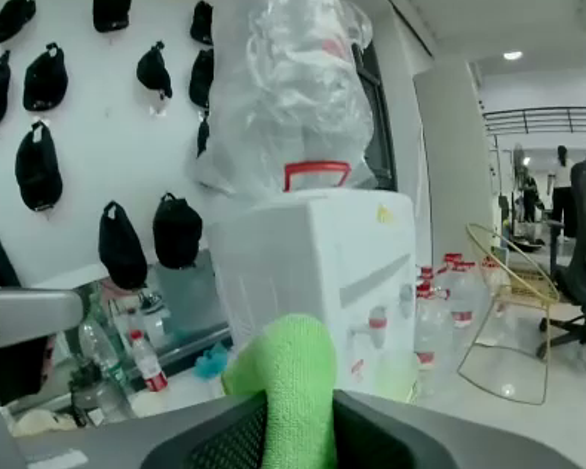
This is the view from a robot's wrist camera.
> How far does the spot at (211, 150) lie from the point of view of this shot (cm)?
39.5 cm
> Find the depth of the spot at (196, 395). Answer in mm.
510 mm
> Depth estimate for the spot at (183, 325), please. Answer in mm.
824 mm
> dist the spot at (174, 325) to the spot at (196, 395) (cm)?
36.9 cm
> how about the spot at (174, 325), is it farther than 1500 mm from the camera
no
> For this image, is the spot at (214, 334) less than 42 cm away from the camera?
no
